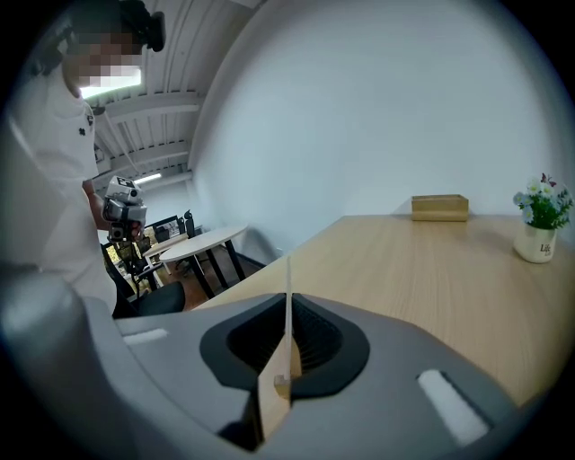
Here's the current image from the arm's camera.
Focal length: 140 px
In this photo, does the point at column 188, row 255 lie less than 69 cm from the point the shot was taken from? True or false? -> false
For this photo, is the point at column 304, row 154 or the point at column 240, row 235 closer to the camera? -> the point at column 304, row 154
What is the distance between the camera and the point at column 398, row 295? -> 19.6 cm
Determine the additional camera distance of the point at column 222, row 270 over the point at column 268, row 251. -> 61.3 cm
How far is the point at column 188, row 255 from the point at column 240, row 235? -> 124.3 cm
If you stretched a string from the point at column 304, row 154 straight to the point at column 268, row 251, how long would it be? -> 116.3 cm
